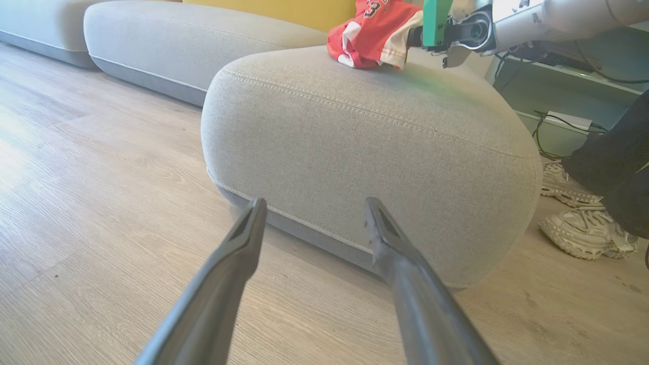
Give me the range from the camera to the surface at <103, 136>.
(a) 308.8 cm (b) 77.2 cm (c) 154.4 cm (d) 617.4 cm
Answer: b
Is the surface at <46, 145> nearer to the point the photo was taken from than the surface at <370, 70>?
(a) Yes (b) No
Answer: b
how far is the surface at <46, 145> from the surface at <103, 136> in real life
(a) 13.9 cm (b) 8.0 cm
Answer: a
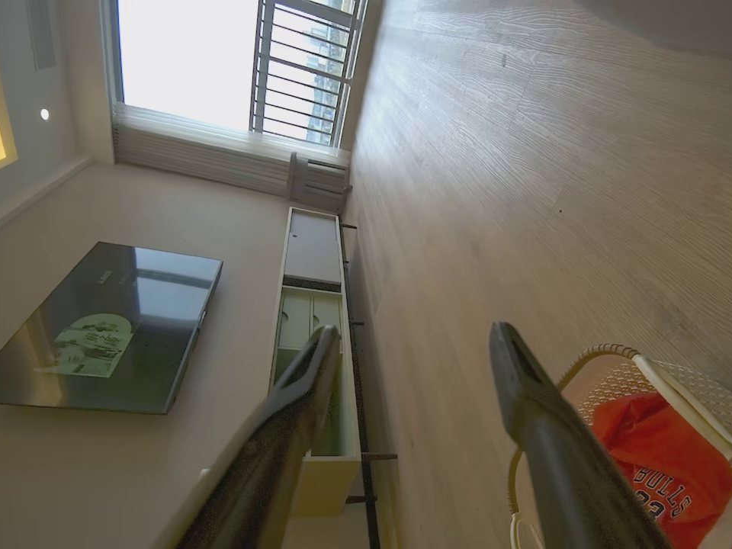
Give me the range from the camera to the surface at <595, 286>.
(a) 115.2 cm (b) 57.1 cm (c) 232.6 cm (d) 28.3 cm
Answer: b
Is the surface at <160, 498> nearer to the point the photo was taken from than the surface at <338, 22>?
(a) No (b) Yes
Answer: b
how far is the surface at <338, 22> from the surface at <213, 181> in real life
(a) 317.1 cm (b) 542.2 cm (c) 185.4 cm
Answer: c
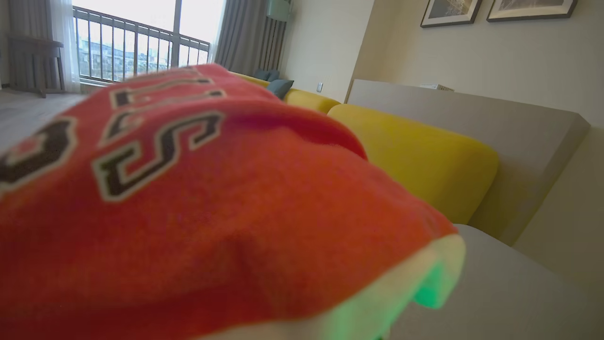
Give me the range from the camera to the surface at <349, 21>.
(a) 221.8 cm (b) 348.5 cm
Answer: a
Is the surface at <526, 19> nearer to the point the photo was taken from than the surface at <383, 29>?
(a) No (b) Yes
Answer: b
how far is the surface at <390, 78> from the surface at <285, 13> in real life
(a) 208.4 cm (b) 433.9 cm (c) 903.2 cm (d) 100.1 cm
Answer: a
